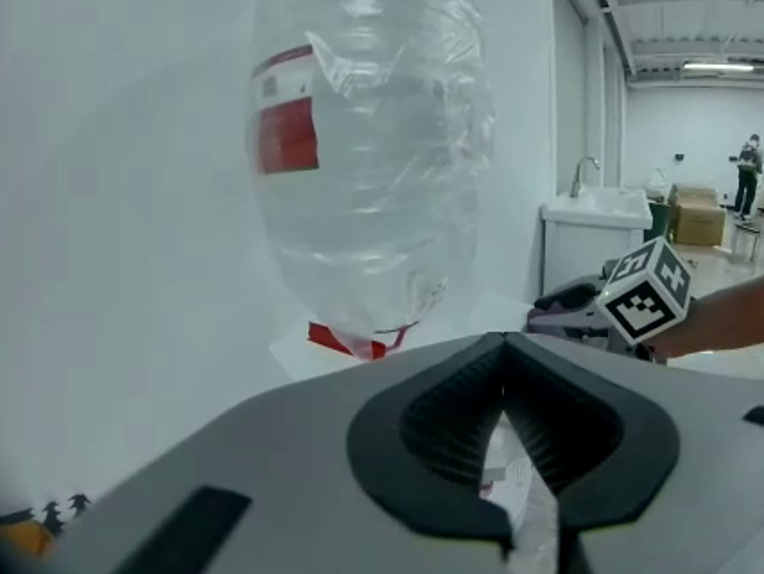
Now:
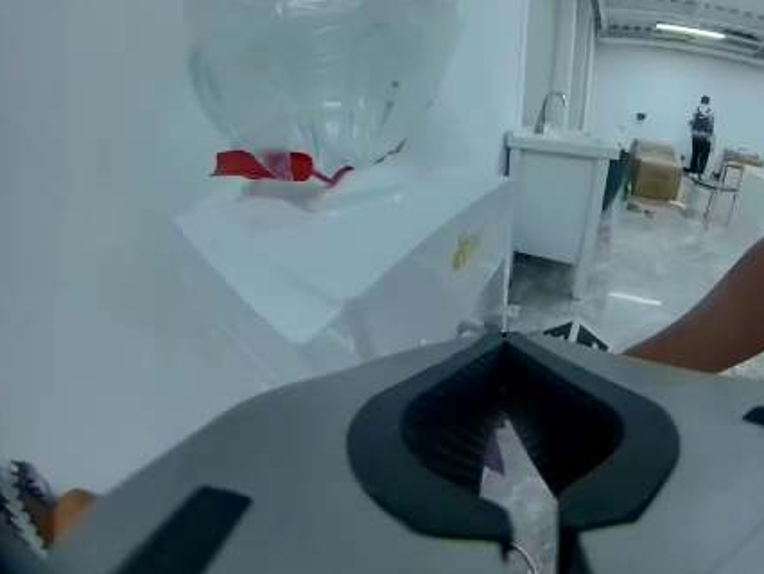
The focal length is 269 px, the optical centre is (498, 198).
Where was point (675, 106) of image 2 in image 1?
[712, 143]
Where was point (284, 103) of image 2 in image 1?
[370, 329]
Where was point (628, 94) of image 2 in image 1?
[664, 135]
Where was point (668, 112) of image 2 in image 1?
[705, 150]
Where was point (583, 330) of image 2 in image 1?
hidden
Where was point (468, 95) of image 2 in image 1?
[503, 183]
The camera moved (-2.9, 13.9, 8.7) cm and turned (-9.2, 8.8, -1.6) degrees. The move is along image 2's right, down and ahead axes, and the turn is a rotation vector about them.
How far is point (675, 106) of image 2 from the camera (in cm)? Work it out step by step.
In image 1: (712, 143)
Lens distortion: too large to triangulate
Depth by eye ≈ 426.5 cm
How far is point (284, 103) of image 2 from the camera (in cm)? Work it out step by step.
In image 1: (370, 329)
Lens distortion: too large to triangulate
Depth by eye ≈ 12.9 cm
